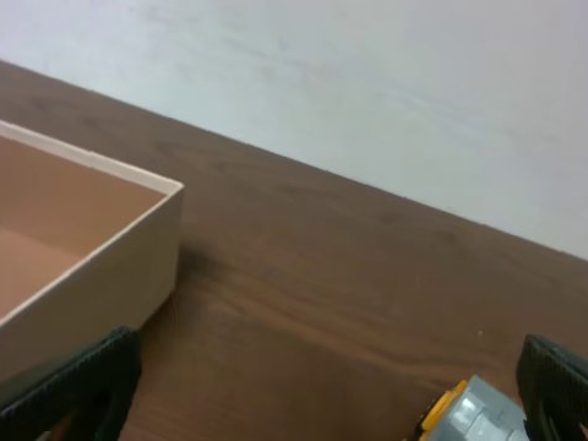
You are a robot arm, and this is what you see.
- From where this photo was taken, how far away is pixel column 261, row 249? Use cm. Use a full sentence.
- In this image, the depth of pixel column 261, row 249 is roughly 41.7 centimeters.
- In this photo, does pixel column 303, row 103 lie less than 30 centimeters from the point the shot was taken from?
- No
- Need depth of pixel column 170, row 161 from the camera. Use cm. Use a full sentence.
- Pixel column 170, row 161 lies at roughly 53.5 centimeters from the camera.
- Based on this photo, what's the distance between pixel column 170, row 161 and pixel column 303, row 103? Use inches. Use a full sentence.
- The 3D distance between pixel column 170, row 161 and pixel column 303, row 103 comes to 8.0 inches.
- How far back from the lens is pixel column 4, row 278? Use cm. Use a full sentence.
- In camera coordinates, pixel column 4, row 278 has a depth of 31.4 centimeters.
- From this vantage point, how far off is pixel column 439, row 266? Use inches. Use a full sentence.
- Relative to the camera, pixel column 439, row 266 sits at a depth of 18.3 inches.
